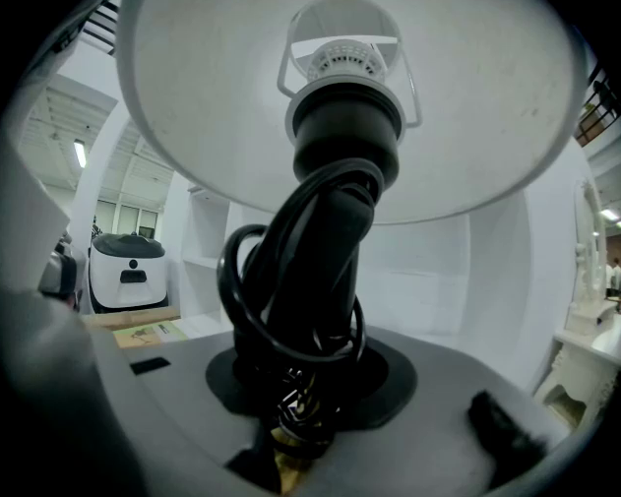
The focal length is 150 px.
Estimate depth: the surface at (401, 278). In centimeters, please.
It's 45.5 cm away.
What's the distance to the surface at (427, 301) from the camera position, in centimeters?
About 41.3 cm.
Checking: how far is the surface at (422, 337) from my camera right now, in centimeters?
40.0 cm, roughly.
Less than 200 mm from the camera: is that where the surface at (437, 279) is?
no
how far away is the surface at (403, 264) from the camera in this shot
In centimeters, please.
45.5 cm or so.
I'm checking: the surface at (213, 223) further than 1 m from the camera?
no
